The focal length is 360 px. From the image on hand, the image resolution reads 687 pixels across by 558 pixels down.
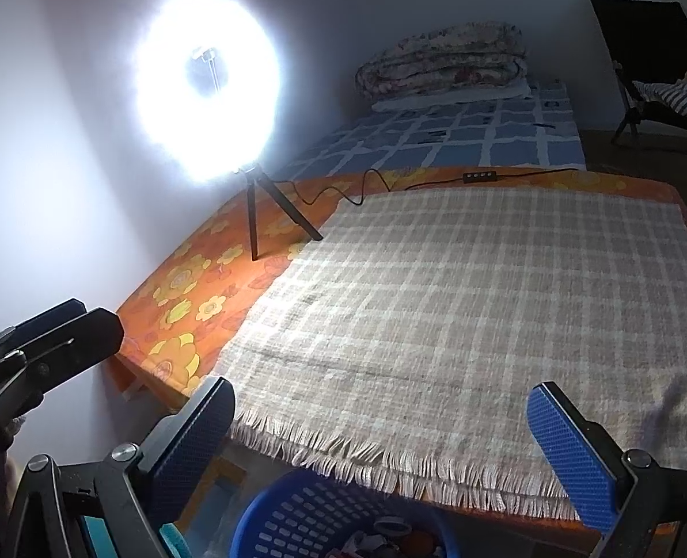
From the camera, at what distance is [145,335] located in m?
0.639

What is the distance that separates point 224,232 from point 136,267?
0.271 metres

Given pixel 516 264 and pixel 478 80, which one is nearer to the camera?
pixel 516 264

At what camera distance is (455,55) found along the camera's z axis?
114.5 cm

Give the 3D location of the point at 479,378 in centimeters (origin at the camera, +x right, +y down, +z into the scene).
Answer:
(13.6, 10.1, 32.9)

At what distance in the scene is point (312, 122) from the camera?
1368 mm

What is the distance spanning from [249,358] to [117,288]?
57.8 cm

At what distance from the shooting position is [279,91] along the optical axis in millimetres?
1210

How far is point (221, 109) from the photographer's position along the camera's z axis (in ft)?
1.674

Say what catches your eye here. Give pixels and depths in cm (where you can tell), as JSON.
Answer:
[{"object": "lit ring light", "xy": [208, 88]}, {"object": "blue plastic basket", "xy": [272, 537], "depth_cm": 35.9}, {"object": "beige checked cloth", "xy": [490, 308], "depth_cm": 39.4}]

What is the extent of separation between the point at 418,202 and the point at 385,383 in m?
0.380

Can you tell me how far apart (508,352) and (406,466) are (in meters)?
0.160

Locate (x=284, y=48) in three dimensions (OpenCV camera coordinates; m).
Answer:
(-0.260, -0.925, 1.202)

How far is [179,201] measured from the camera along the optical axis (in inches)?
37.00

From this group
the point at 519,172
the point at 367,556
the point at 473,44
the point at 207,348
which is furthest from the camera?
the point at 473,44

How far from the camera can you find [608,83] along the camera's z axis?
1.174 m

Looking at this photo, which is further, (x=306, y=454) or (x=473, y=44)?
(x=473, y=44)

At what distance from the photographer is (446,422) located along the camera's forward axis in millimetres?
310
